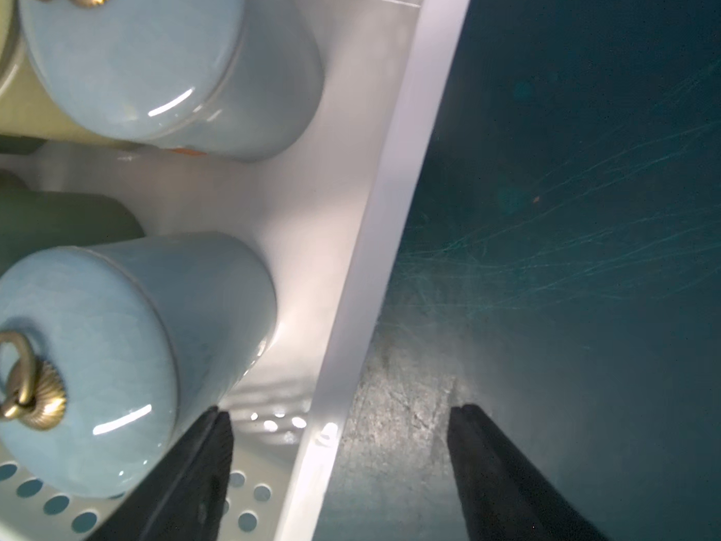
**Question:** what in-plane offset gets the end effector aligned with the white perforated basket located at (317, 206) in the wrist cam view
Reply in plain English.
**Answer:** The planar move that aligns the end effector with the white perforated basket is 0.3 inches to the left and 1.0 inches up.

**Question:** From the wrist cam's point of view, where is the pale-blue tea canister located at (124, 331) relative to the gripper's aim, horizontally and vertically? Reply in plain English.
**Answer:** Lining the jaws up with the pale-blue tea canister located at (124, 331) requires a translation of 2.4 inches to the left and 0.9 inches up.

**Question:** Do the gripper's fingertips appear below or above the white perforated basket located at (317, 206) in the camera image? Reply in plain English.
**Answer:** In the camera image, the gripper's fingertips are below the white perforated basket located at (317, 206).

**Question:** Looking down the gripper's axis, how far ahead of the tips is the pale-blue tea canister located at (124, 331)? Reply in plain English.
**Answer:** The pale-blue tea canister located at (124, 331) lies ahead of the gripper tips, along the gripper axis, by 0.6 inches.

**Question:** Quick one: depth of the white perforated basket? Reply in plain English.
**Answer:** The camera's distance to the white perforated basket comes out to 6.8 inches.

